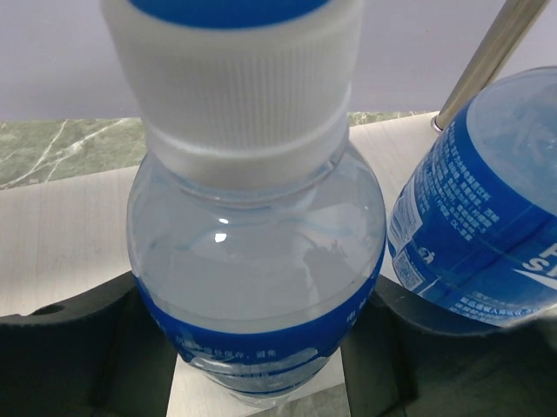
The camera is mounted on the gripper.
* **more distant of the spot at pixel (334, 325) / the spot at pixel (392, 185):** the spot at pixel (392, 185)
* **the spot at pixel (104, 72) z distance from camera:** 354 millimetres
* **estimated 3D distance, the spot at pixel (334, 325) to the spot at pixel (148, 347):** 56 millimetres
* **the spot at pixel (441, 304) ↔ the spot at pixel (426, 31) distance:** 332 millimetres
